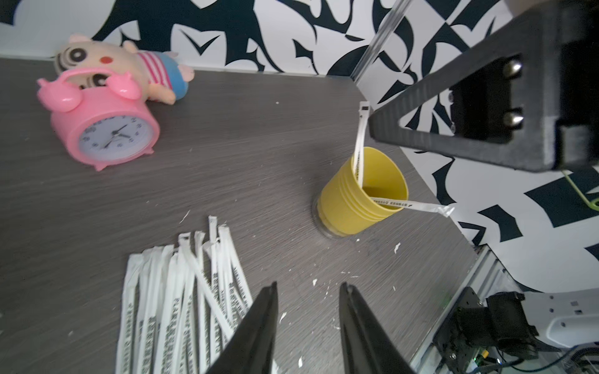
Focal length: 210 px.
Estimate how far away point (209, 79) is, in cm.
50.3
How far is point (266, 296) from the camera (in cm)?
8.9
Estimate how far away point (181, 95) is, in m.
0.41
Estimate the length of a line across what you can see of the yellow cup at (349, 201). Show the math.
Real span ≈ 18.2 cm
Endpoints: (317, 225), (397, 168)
Span in the image = sqrt((397 - 317)^2 + (225 - 168)^2) = 98 px
